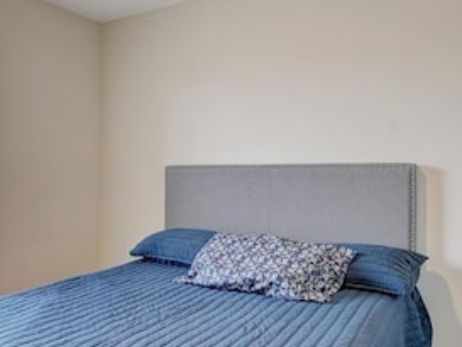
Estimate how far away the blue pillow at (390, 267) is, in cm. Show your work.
Endpoints: (342, 245), (426, 259)
True span ~ 38.7 cm
Span in the image = sqrt((426 - 342)**2 + (259 - 245)**2) = 85 px
Focal length ~ 440 px
Depth = focal length * true span / span in the image = 440 * 38.7 / 85 = 200.3 cm
